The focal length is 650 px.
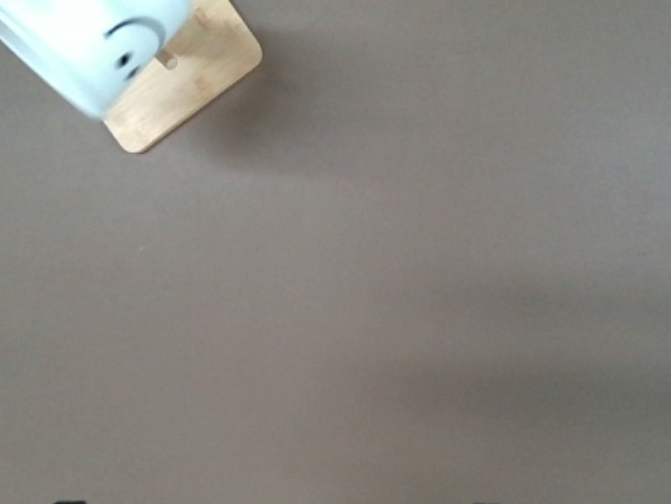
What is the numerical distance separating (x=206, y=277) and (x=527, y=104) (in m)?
0.345

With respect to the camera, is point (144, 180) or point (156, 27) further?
point (144, 180)

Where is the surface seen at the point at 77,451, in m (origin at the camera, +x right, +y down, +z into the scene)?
(-0.265, 0.205, 0.648)

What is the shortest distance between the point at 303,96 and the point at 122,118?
0.171m

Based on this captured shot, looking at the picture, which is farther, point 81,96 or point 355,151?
point 355,151

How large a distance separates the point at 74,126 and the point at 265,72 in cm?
19.1

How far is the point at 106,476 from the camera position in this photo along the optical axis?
2.130 ft

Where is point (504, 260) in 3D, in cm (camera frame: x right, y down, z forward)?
(16.2, 0.9, 62.6)

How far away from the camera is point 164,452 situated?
2.120 ft

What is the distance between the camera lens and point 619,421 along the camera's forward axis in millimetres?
635

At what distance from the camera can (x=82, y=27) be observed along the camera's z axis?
330 millimetres

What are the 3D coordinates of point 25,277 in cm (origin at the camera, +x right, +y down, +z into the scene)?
(-30.8, 2.5, 63.5)

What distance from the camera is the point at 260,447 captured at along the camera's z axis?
25.35 inches

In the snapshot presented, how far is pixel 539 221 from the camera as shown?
0.622 metres

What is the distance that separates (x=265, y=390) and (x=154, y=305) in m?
0.138

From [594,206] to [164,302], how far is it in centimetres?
42.4

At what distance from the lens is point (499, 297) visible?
62.8 cm

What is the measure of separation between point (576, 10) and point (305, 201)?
0.993 feet

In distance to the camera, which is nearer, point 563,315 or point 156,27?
point 156,27

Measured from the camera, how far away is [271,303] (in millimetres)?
633

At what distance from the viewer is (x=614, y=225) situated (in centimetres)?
62.1
